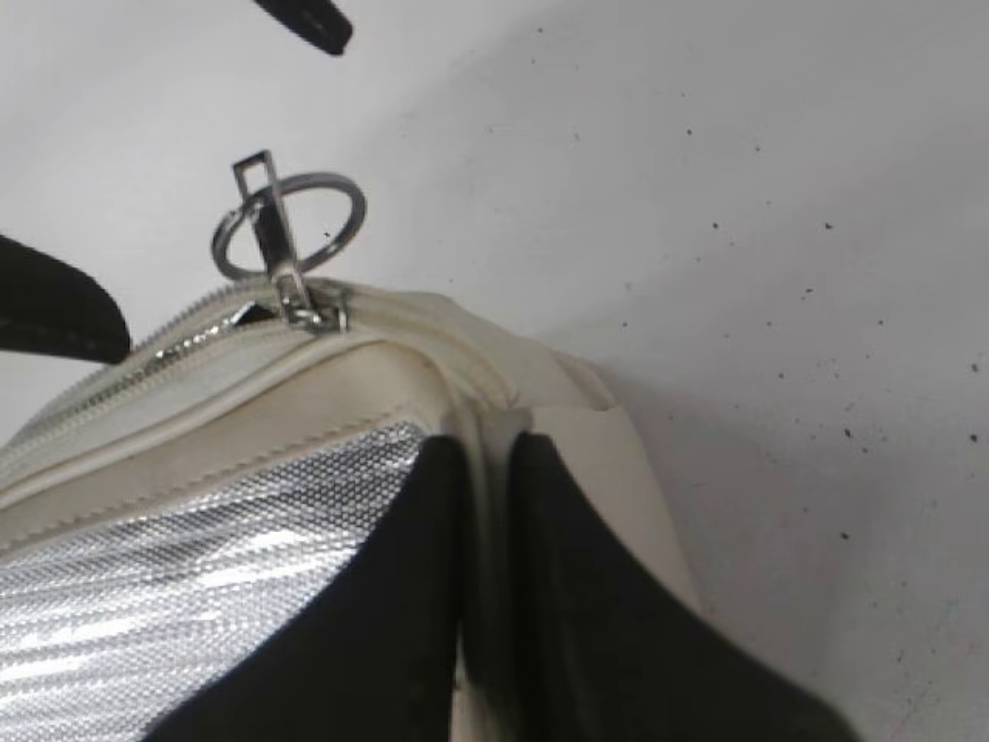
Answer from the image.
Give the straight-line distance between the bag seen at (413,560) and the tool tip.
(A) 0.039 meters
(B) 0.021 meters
A
